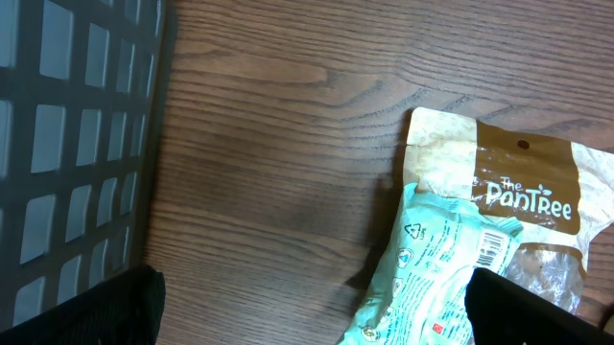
Does a band rising from the image's bottom edge touch the PanTree pouch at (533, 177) before it touches the teal packet at (446, 241)?
Answer: no
With y growing downward, would a filter keeping objects whose y is smaller than the y of the PanTree pouch keep the teal packet at (446, 241)?
Answer: no
